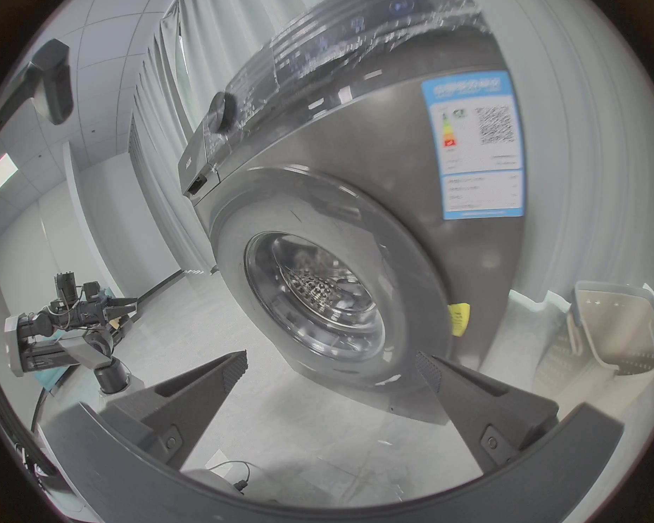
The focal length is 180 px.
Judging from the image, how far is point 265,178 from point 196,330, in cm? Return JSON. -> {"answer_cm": 150.8}
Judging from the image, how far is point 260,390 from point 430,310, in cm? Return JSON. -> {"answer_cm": 78.1}
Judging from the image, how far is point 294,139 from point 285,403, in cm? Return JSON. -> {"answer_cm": 79.6}
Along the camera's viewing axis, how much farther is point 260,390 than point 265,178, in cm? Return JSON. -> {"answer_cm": 43.1}
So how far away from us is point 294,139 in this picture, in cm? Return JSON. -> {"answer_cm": 16.6}
